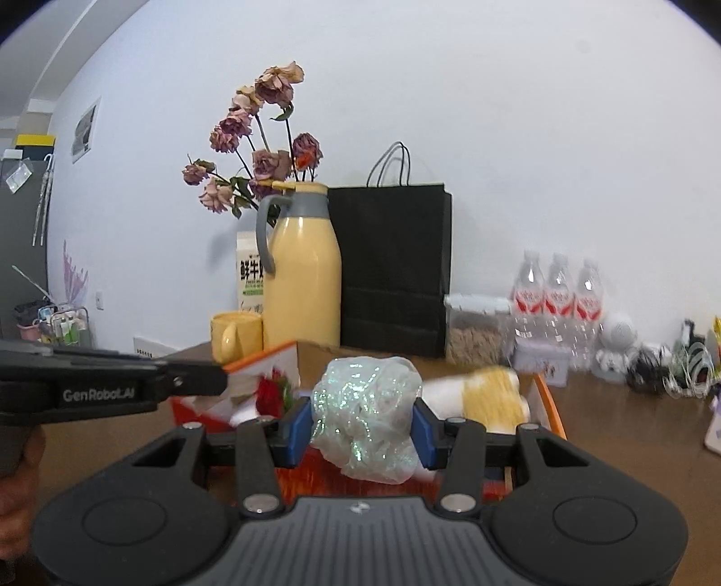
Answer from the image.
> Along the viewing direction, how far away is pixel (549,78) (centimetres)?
Around 48.1 cm.
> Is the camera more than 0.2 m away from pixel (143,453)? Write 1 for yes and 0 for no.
0
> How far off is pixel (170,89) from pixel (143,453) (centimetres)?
Close to 141.3 cm.
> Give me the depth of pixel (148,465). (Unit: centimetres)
Roughly 6.7 cm.
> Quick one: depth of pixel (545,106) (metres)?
The depth is 0.507 m.
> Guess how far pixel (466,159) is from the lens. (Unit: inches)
23.8 in from the camera.
